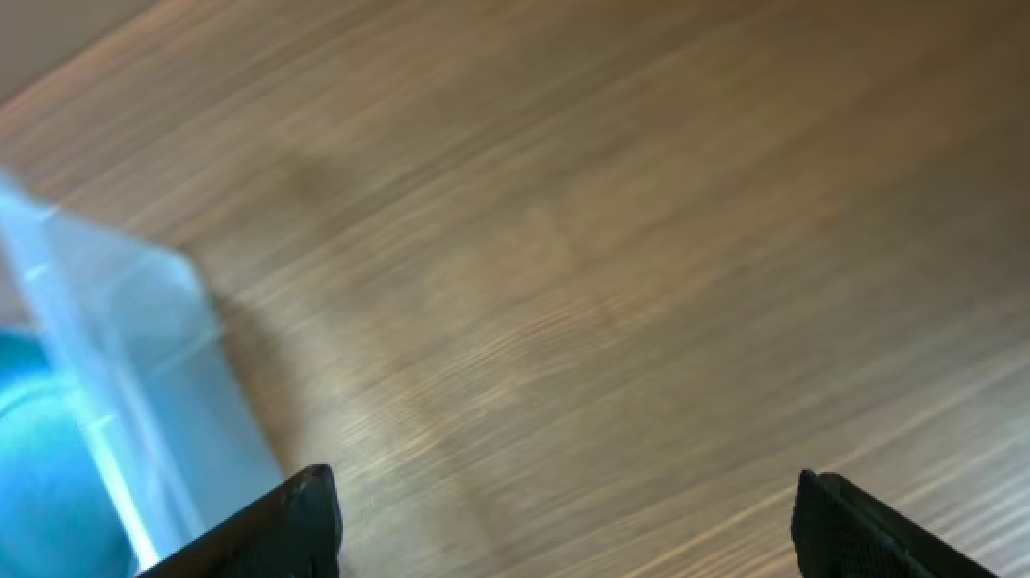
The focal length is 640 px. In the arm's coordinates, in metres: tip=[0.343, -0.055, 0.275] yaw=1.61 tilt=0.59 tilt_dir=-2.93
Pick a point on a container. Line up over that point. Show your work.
Container: at (114, 453)
Going straight down, the gripper lands at: (641, 397)
Offset right in the image ≈ -0.226 m
Offset up in the image ≈ -0.021 m
Image right, in the arm's axes = (cos(yaw), sin(yaw)) = (cos(1.61), sin(1.61)) = (-0.039, 0.999)
Image up, in the arm's axes = (-sin(yaw), cos(yaw)) = (-0.999, -0.039)
Move = offset right * image right + offset up * image up = -0.226 * (-0.039, 0.999) + (-0.021) * (-0.999, -0.039) = (0.030, -0.225) m
Goal = tip + move = (0.343, -0.055) + (0.030, -0.225) = (0.373, -0.280) m
Length of the move = sqrt(0.030^2 + (-0.225)^2) = 0.227 m
Lined up before moving (within 0.02 m)? 0.227 >= 0.02, so no
